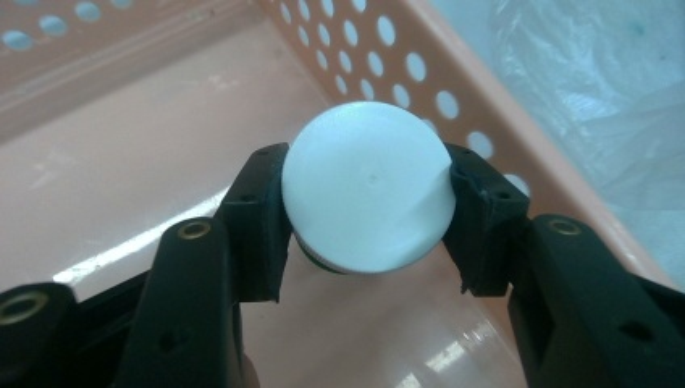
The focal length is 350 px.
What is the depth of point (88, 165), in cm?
15.7
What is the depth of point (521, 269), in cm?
6.2
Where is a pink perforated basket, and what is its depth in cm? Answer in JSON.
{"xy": [388, 49], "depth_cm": 11.2}
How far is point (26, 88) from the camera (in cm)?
16.1
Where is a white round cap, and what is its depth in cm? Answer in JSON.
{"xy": [367, 194], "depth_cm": 7.4}
